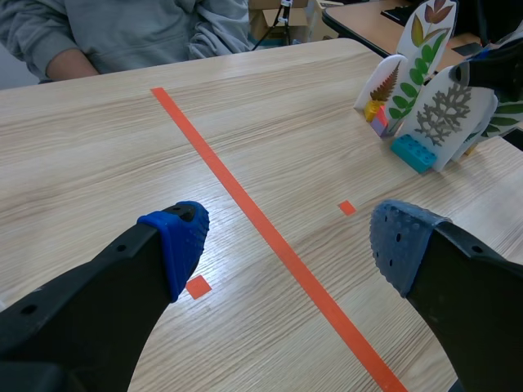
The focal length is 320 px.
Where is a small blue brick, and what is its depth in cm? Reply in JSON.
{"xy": [407, 149], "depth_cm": 50.4}
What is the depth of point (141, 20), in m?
0.657
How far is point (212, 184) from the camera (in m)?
0.406
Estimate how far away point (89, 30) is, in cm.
63.7
